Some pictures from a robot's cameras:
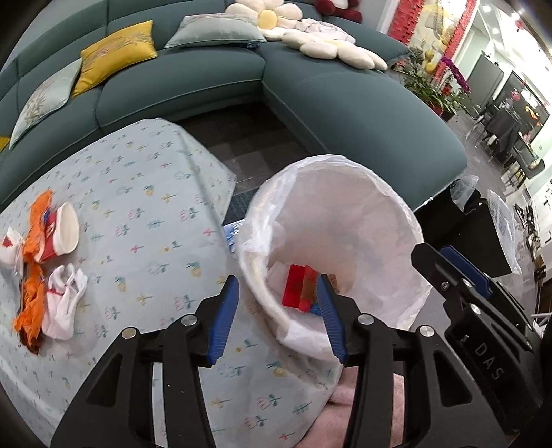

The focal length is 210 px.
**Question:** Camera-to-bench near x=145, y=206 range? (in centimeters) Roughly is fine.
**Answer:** Roughly 24 centimeters.

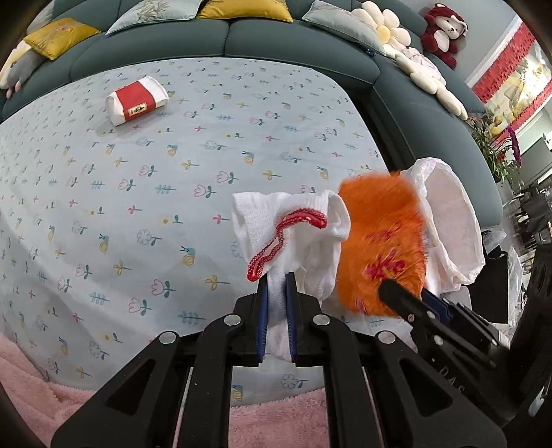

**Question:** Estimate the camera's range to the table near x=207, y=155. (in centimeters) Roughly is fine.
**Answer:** Roughly 24 centimeters.

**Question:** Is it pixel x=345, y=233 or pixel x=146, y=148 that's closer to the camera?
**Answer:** Pixel x=345, y=233.

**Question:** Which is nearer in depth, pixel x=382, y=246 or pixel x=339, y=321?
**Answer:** Pixel x=339, y=321.

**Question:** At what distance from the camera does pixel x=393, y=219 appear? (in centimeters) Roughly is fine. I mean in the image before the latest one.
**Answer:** Roughly 29 centimeters.

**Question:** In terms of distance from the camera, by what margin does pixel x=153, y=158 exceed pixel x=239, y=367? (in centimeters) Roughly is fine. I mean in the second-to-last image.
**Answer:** Roughly 11 centimeters.

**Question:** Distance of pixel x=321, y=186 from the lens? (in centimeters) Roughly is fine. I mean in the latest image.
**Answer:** Roughly 26 centimeters.

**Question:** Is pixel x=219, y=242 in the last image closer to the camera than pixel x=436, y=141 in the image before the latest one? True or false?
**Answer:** True.

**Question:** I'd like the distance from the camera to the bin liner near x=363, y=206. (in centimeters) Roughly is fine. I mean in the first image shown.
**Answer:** Roughly 33 centimeters.

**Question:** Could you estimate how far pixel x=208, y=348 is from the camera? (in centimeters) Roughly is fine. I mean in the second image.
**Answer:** Roughly 6 centimeters.

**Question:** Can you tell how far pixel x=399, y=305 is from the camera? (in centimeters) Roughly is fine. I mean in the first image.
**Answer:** Roughly 23 centimeters.

